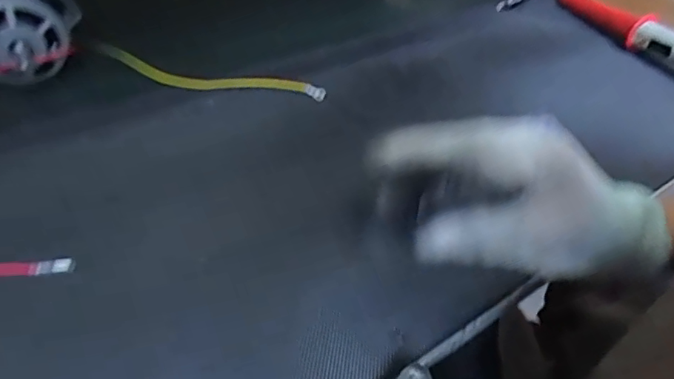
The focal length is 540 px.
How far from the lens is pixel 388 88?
1.821 ft

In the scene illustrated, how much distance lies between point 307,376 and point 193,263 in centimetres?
11.2

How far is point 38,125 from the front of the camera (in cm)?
45.9

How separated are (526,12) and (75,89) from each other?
1.806ft

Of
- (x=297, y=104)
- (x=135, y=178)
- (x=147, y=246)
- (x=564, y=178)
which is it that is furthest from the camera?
(x=297, y=104)

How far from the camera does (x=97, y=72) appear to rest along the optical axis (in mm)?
532

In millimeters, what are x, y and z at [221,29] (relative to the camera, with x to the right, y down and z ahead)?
(-147, -204, 693)

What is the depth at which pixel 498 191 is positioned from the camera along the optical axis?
261 mm

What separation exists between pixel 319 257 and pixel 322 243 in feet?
0.043

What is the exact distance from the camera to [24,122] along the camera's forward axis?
0.461 m

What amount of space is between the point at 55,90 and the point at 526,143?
0.435 metres

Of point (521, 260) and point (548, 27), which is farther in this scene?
point (548, 27)

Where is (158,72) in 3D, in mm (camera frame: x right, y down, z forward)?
(-171, -112, 519)

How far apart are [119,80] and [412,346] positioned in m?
0.383

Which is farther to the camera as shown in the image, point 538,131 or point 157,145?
point 157,145

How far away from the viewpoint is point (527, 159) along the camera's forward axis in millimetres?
257

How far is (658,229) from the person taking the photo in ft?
0.951

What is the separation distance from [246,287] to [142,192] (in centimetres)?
12.0

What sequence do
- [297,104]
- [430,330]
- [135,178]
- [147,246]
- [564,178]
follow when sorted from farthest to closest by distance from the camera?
[297,104] → [135,178] → [147,246] → [430,330] → [564,178]

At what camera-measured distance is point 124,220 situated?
38.3cm

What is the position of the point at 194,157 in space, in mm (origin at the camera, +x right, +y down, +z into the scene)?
(-115, -26, 438)

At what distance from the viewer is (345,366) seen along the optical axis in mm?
301

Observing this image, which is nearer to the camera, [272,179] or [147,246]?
[147,246]
